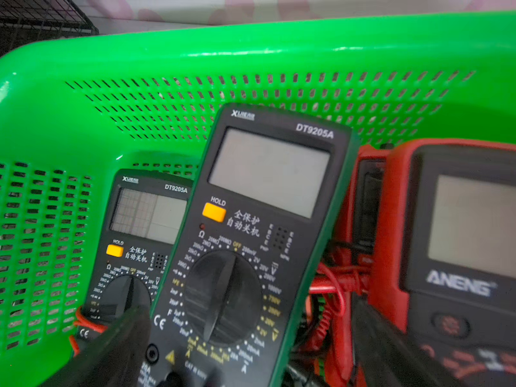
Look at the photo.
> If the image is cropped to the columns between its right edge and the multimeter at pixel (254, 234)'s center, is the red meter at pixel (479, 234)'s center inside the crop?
yes
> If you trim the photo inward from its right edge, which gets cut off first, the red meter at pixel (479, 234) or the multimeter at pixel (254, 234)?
the red meter
